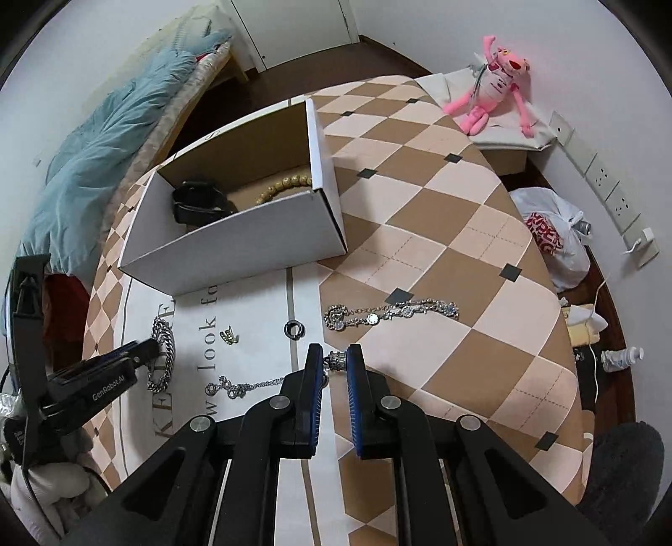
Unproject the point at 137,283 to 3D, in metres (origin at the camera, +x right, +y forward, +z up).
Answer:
(-0.236, 0.247, 0.003)

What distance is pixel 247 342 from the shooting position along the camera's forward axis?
7.13 inches

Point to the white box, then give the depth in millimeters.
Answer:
[252, 248], 166 millimeters

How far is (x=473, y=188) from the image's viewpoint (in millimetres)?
181

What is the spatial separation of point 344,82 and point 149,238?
58.26 inches

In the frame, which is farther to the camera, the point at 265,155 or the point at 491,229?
the point at 265,155

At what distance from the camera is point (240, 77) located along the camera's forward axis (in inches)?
60.28

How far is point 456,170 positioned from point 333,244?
0.131 metres

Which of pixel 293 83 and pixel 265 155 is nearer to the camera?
pixel 265 155

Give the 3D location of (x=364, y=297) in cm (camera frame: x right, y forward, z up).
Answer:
(2.1, 17.2, -0.8)

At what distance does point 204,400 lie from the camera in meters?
0.172

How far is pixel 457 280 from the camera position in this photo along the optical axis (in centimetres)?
15.9

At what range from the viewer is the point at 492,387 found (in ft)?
0.418

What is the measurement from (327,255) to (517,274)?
138mm

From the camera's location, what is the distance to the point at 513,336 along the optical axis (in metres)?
0.134

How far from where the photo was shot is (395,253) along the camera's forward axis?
179 millimetres

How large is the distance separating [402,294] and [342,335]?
0.157 feet

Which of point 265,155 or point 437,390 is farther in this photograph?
point 265,155
